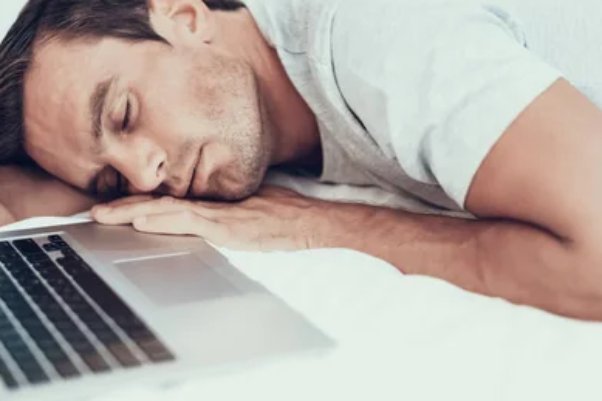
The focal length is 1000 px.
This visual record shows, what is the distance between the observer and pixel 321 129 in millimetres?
1183

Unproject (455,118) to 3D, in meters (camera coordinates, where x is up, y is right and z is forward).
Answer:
(0.07, 0.14, 0.89)

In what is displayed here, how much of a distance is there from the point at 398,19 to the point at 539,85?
152 mm

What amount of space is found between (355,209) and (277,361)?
16.8 inches

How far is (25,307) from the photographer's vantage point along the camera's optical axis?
82 cm

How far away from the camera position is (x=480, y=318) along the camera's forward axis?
83cm

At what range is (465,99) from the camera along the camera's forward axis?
35.1 inches

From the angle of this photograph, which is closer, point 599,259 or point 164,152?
point 599,259

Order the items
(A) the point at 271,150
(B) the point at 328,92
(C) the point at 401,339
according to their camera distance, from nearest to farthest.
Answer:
(C) the point at 401,339 → (B) the point at 328,92 → (A) the point at 271,150

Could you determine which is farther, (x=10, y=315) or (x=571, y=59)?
(x=571, y=59)

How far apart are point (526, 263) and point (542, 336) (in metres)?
0.11

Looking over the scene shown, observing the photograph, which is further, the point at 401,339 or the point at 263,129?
the point at 263,129

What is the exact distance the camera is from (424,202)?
3.88 ft

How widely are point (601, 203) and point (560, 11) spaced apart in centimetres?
34

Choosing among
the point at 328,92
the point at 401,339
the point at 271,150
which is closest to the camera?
the point at 401,339

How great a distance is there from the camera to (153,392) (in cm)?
69

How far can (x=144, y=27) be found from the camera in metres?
1.17

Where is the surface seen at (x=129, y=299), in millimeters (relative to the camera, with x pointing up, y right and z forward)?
(-82, -142, 831)

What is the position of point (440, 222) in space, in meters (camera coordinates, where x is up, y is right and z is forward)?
(-0.02, 0.15, 1.05)

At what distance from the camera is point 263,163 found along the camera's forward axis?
3.89 ft

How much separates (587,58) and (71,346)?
0.66 meters

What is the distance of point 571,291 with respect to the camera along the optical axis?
0.86 metres

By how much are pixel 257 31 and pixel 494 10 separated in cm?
34
